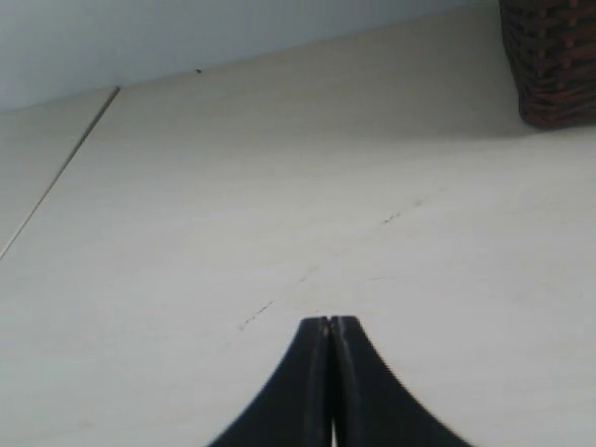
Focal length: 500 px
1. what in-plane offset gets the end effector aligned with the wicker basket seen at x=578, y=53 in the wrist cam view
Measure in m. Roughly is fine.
right by 0.18, up by 0.06
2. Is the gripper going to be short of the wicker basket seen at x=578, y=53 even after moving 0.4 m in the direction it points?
Nope.
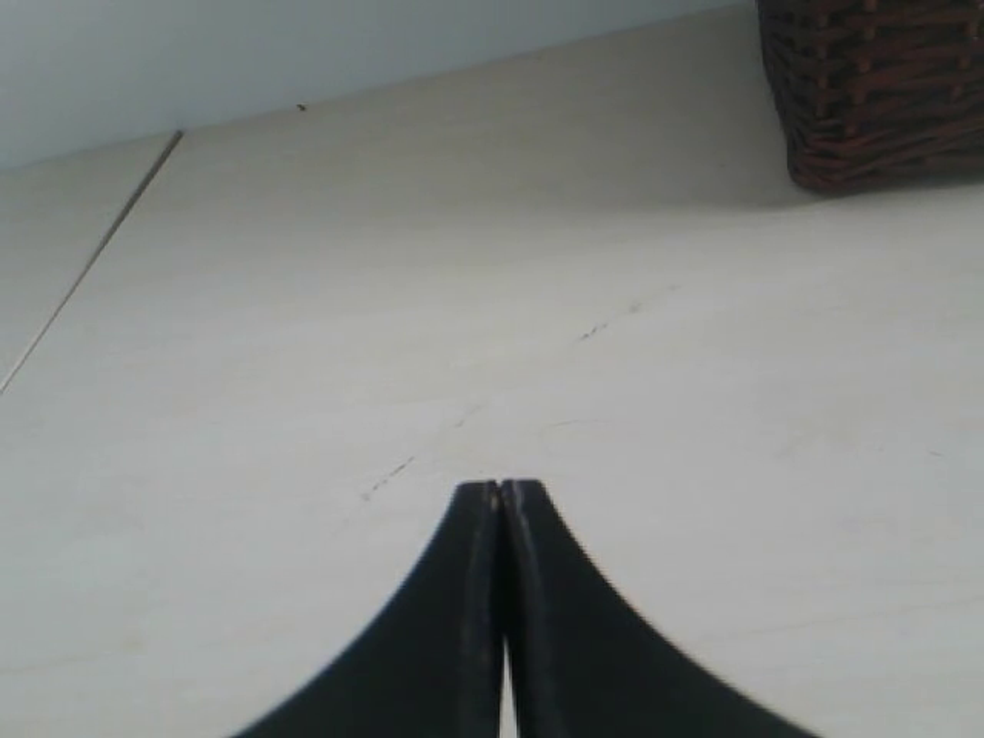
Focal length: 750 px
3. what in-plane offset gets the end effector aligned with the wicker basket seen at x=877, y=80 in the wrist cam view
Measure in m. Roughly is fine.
right by 0.17, up by 0.06
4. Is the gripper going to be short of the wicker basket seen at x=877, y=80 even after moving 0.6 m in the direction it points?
Nope.
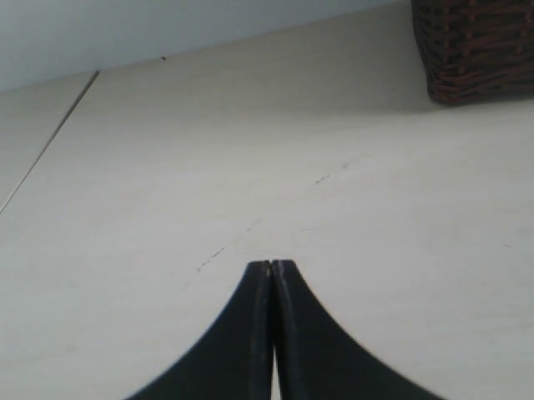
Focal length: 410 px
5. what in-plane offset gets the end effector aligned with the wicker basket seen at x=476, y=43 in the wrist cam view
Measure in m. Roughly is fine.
right by 0.18, up by 0.06
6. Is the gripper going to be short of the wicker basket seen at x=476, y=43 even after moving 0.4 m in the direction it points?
Nope.
